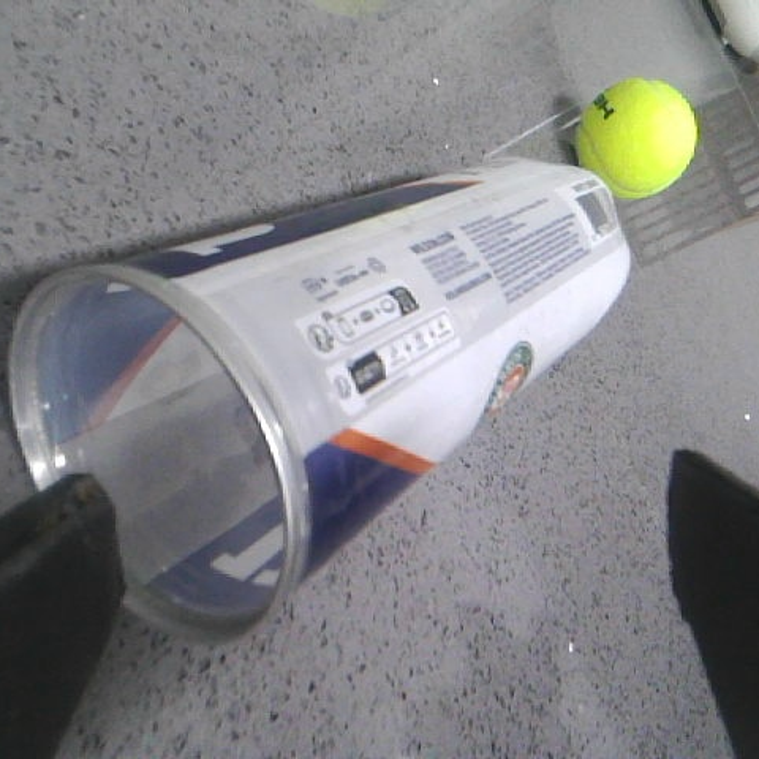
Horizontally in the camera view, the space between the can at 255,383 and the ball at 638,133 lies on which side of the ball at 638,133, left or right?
left

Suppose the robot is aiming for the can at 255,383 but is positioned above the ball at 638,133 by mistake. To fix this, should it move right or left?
left

